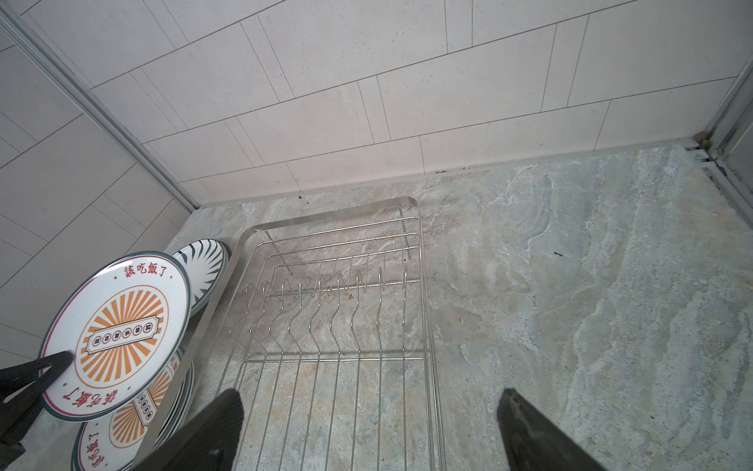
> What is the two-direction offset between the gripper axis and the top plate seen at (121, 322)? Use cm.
left 30.3cm, down 13.2cm
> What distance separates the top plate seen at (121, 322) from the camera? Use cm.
~32.6cm
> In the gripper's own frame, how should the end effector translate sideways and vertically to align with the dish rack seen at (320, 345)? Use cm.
left 7.2cm, down 22.1cm
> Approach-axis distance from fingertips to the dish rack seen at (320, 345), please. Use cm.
~24.4cm
